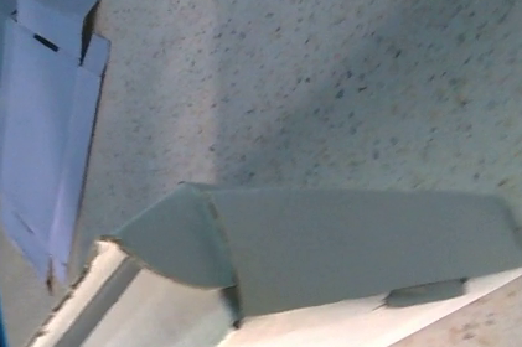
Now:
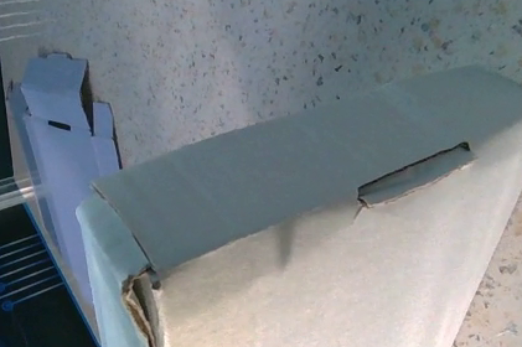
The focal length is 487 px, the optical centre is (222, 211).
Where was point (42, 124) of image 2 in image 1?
[27, 35]
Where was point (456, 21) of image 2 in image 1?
[481, 87]
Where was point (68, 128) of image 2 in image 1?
[56, 49]
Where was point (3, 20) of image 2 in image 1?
out of view
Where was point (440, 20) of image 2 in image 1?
[468, 81]
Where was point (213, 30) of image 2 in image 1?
[253, 12]
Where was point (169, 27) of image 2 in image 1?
out of view
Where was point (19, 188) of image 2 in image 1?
out of view
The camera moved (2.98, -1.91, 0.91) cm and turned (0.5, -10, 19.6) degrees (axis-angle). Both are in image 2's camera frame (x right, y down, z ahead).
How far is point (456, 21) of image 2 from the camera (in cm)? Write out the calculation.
In image 1: (481, 87)
Lens distortion: small
Corrected for the turn = (481, 87) rotated by (-0.5, 10, -19.6) degrees = (534, -25)
Disparity in x = 534 - 456 = 78 px
Pixels from centre = 534 - 222 = 312 px
Depth = (focal length * move right - pixels from centre * move ahead) / disparity = (487 * 2.98 - 312 * 0.91) / 78 = (1451.26 - 283.92) / 78 = 1167.34 / 78 = 15.0 cm
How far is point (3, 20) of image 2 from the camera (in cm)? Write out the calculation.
In image 1: out of view, so can't triangulate
Depth ~ 58.2 cm
